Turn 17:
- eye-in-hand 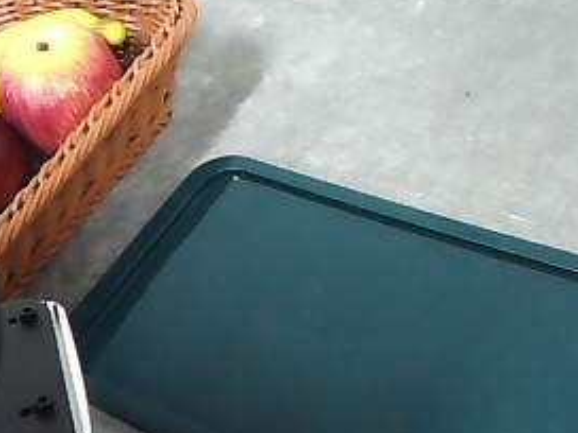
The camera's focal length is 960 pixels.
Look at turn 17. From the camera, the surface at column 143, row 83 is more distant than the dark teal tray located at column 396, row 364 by 0.078 meters.
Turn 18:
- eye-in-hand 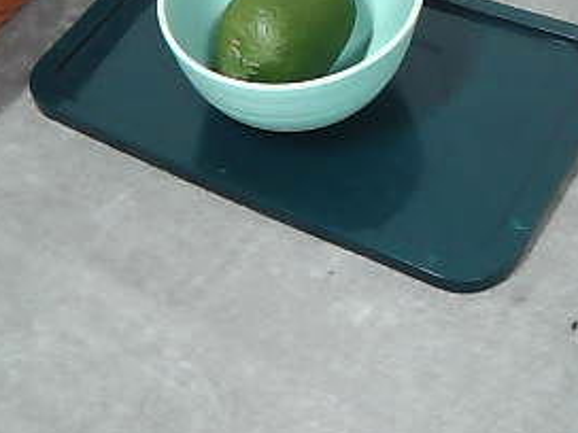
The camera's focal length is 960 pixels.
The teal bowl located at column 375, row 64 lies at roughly 0.413 meters from the camera.
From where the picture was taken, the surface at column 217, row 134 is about 0.471 meters away.
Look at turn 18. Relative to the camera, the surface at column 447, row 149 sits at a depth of 0.453 meters.
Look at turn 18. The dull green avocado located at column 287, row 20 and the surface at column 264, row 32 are 0.012 meters apart.
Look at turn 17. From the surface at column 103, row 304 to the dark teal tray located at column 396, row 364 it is 0.153 meters.
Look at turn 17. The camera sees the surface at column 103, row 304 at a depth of 0.476 meters.
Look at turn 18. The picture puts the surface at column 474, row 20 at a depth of 0.503 meters.
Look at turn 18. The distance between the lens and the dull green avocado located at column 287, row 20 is 0.433 meters.
